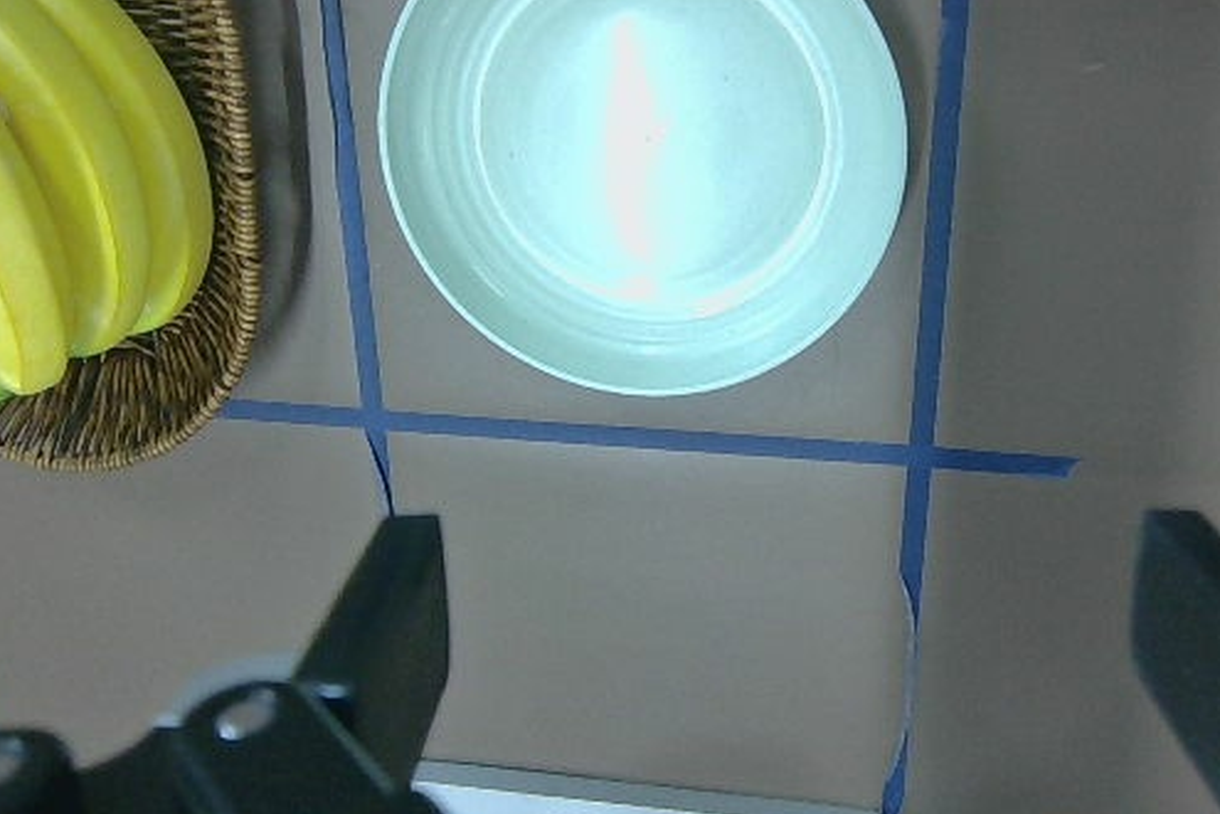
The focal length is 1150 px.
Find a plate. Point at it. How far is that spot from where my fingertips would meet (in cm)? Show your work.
Where the fingertips would meet: pixel (786, 541), depth ~ 15.9 cm
Plate: pixel (644, 109), depth ~ 43.6 cm
Ahead = object depth - fingertip depth = 43.6 - 15.9 = 27.7 cm
Right of the fingertips ~ -3.4 cm
Down from the fingertips ~ -9.6 cm
Total distance = sqrt(ahead**2 + right**2 + down**2) = sqrt(27.7**2 + (-3.4)**2 + (-9.6)**2) = 29.5 cm
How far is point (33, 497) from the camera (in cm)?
55.0
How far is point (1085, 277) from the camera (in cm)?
44.1
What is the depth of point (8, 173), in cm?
37.7
